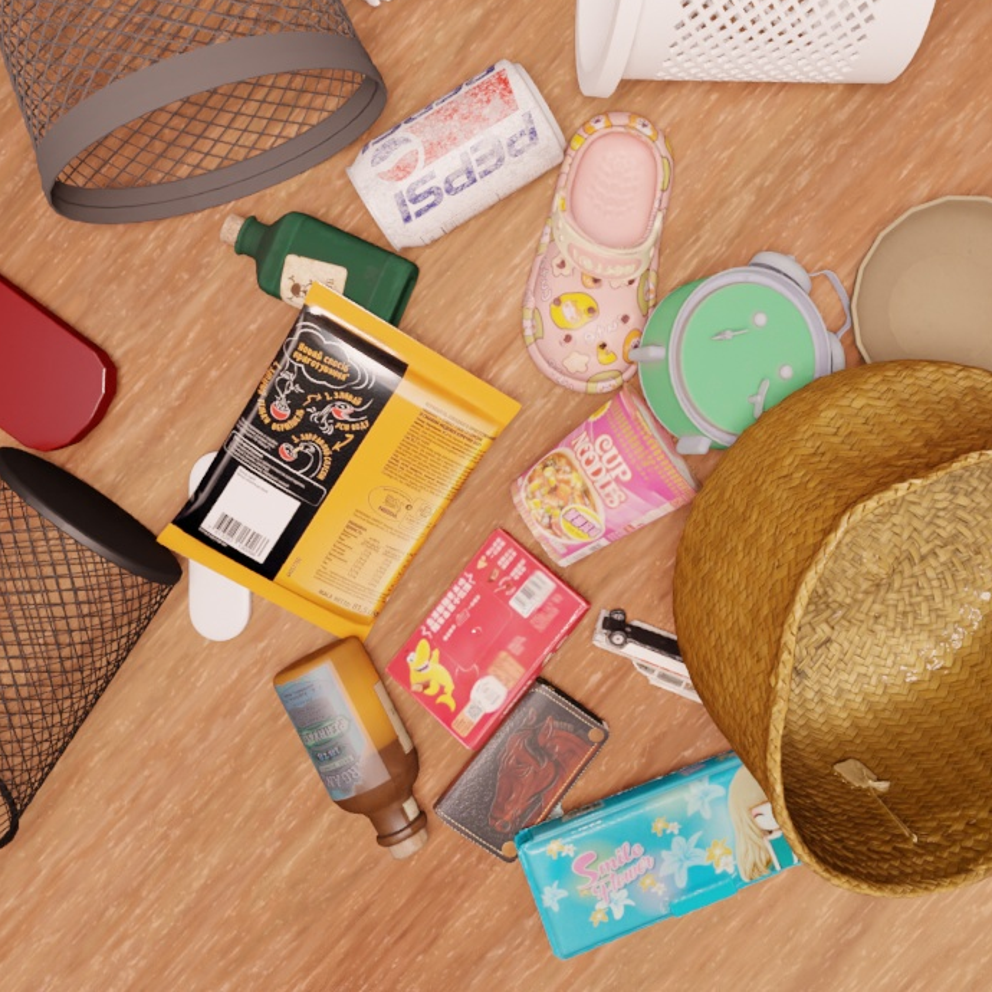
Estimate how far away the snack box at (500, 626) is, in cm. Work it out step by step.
Endpoints: (546, 567), (429, 713)
Physical size: about 13.3 cm
Apparent size = sqrt((546 - 429)^2 + (713 - 567)^2) = 187 px
Focal length: about 1320 px
Depth = focal length * physical size / apparent size = 1320 * 13.3 / 187 = 93.9 cm
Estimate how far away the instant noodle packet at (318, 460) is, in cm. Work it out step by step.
Endpoints: (419, 341), (263, 597)
Physical size: about 20.7 cm
Apparent size = sqrt((419 - 263)^2 + (597 - 341)^2) = 300 px
Depth = focal length * physical size / apparent size = 1320 * 20.7 / 300 = 91.1 cm
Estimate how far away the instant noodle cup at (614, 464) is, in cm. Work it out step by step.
Endpoints: (526, 527), (667, 436)
Physical size: about 11.6 cm
Apparent size = sqrt((667 - 526)^2 + (527 - 436)^2) = 168 px
Depth = focal length * physical size / apparent size = 1320 * 11.6 / 168 = 91.1 cm
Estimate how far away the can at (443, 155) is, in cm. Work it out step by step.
Endpoints: (371, 215), (548, 104)
Physical size: about 14.2 cm
Apparent size = sqrt((548 - 371)^2 + (215 - 104)^2) = 209 px
Depth = focal length * physical size / apparent size = 1320 * 14.2 / 209 = 89.7 cm
